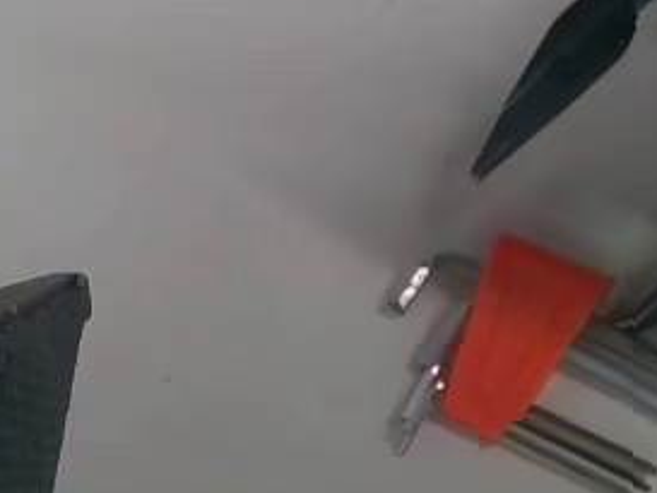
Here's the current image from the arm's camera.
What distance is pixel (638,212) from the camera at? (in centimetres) Pixel (638,212) sits about 23 centimetres away.
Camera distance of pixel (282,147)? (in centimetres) Close to 24 centimetres.
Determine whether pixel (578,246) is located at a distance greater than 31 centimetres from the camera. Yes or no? No
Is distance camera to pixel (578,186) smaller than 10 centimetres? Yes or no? No
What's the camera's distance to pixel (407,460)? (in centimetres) Somewhere near 19 centimetres.
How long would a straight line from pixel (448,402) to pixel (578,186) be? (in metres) Approximately 0.07 metres.
